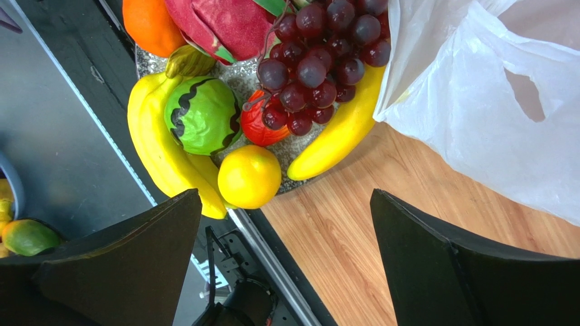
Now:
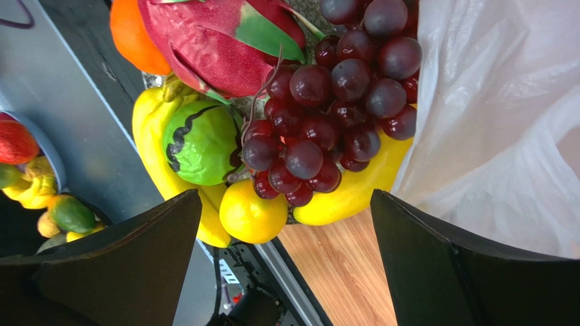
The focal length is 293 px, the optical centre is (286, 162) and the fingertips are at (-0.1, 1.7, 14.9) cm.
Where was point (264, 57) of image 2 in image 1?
[267, 16]
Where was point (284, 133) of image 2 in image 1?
[292, 62]
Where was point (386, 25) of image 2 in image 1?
out of view
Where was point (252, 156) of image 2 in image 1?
[268, 75]
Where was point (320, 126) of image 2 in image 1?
[321, 51]
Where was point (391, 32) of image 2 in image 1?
out of view
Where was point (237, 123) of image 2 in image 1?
[234, 93]
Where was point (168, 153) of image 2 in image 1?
[173, 118]
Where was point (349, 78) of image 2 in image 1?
[340, 11]
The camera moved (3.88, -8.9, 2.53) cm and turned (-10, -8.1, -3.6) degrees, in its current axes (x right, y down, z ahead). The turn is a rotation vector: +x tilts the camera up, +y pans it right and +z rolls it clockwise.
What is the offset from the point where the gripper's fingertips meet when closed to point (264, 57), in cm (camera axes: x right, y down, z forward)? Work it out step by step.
Match in image 1: (267, 16)
Lens distortion: small
Corrected for the turn = (267, 16) rotated by (10, 8.1, 3.6) degrees = (321, -55)
Parallax in y = -55 - 57 = -112 px
Pixels from centre = -55 - 162 = -217 px
Depth = (focal length * move down - pixels from centre * move ahead) / parallax = (293 * (-8.9) - (-217) * 2.53) / (-112) = (-2607.7 - (-549.01)) / (-112) = -2058.69 / (-112) = 18.4 cm
Right of the camera = (x - centre x) * depth / focal length = (264 - 286) * 18.4 / 293 = -1.4 cm
Down from the camera = (y - centre y) * depth / focal length = (57 - 162) * 18.4 / 293 = -6.6 cm
Offset = (right, down, depth) - fingertips = (-1.4, -6.6, 18.4) - (-0.1, 1.7, 14.9) = (-1.3, -8.3, 3.5) cm
Between the fingers? no
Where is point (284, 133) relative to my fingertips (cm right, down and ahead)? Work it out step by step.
Match in image 1: (292, 62)
Lens distortion: small
Corrected for the turn = (292, 62) rotated by (10, 8.1, 3.6) degrees = (345, 1)
Parallax in y = 1 - 133 = -132 px
Pixels from centre = 1 - 162 = -161 px
Depth = (focal length * move down - pixels from centre * move ahead) / parallax = (293 * (-8.9) - (-161) * 2.53) / (-132) = (-2607.7 - (-407.33)) / (-132) = -2200.37 / (-132) = 16.7 cm
Right of the camera = (x - centre x) * depth / focal length = (284 - 286) * 16.7 / 293 = -0.1 cm
Down from the camera = (y - centre y) * depth / focal length = (133 - 162) * 16.7 / 293 = -1.7 cm
Offset = (right, down, depth) - fingertips = (-0.1, -1.7, 16.7) - (-0.1, 1.7, 14.9) = (0.0, -3.4, 1.8) cm
Between the fingers? no
